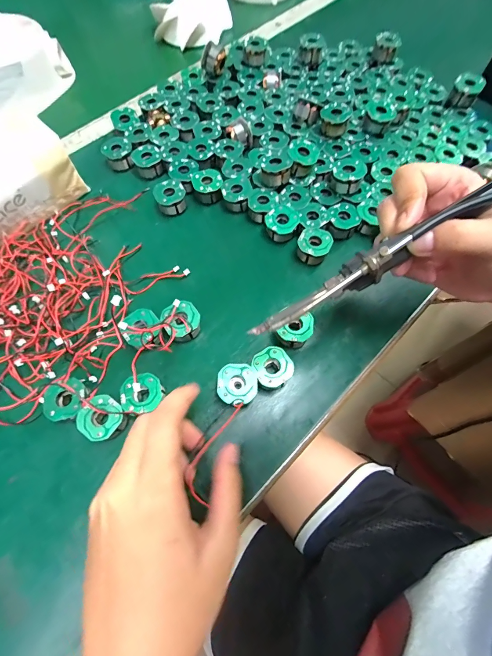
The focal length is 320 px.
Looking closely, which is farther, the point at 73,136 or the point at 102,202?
the point at 73,136

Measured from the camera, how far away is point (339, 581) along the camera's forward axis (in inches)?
13.52

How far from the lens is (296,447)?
242mm

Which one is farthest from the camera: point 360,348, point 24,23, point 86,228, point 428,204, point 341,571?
point 24,23

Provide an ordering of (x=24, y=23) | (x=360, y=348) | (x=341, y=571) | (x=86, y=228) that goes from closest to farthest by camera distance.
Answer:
(x=360, y=348), (x=86, y=228), (x=341, y=571), (x=24, y=23)

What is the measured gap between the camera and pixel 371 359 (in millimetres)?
265

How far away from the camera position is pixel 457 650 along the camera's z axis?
0.708 feet

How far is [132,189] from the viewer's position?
0.349 m

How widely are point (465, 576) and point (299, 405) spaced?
0.184 metres

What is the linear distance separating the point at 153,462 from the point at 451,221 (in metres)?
0.199

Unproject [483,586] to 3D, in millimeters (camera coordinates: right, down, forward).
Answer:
(178, 194, 236)

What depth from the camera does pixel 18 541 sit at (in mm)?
217

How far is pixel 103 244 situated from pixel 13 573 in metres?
0.267

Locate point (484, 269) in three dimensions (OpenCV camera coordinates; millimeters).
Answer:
(142, -35, 187)

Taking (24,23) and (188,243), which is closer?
(188,243)

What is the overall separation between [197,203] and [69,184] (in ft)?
0.424

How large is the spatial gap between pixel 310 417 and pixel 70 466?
0.186 meters

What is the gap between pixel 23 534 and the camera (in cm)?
21.9

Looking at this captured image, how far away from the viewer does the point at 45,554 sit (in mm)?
212

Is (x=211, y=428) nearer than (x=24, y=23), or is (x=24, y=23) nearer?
(x=211, y=428)

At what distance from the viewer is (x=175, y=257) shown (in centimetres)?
31.3

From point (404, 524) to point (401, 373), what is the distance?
0.758m

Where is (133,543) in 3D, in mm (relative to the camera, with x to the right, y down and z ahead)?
(-50, 96, 140)
